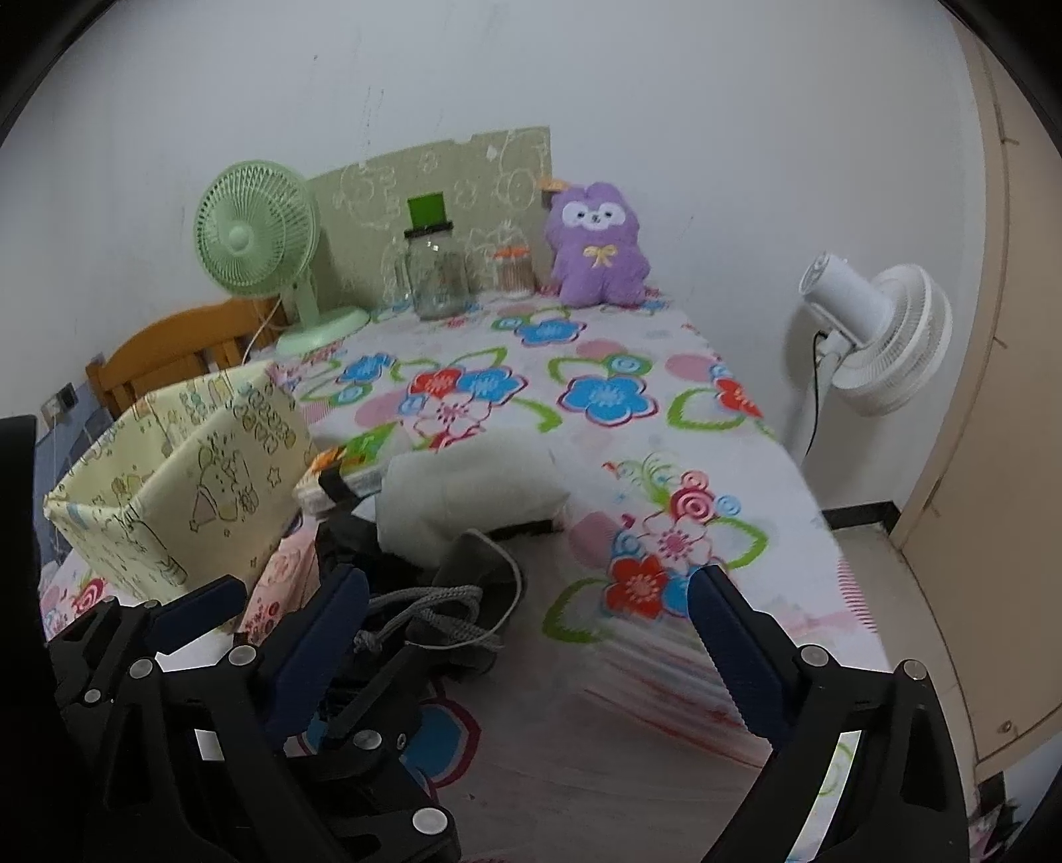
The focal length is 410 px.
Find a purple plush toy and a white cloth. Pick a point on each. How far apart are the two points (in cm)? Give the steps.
Purple plush toy: pixel (591, 229), depth ~ 50.5 cm
White cloth: pixel (496, 480), depth ~ 18.2 cm
Gap across the image ~ 34.3 cm
Depth gap = 50.5 - 18.2 = 32.3 cm
Total distance = sqrt(gap across the image**2 + depth gap**2) = sqrt(34.3**2 + 32.3**2) = 47.1 cm
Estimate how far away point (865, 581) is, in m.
0.85
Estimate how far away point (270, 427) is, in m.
0.23
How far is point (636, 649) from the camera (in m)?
0.16
